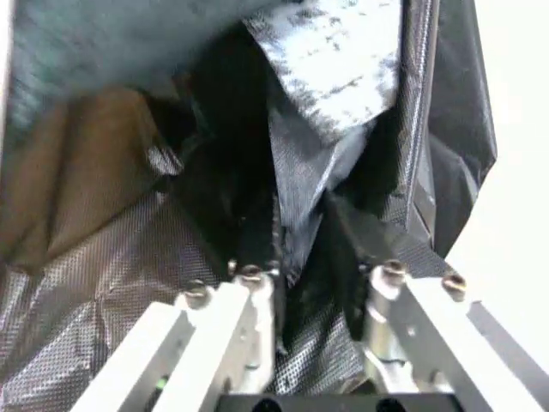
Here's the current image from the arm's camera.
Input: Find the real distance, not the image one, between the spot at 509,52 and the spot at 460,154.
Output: 75 mm.
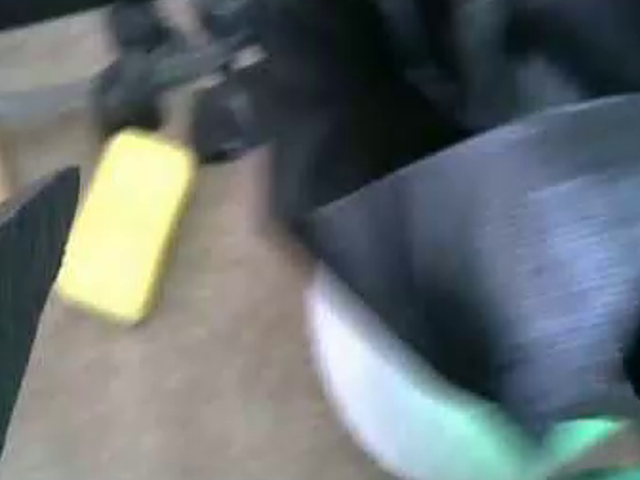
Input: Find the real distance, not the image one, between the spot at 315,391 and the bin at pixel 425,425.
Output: 106 mm.
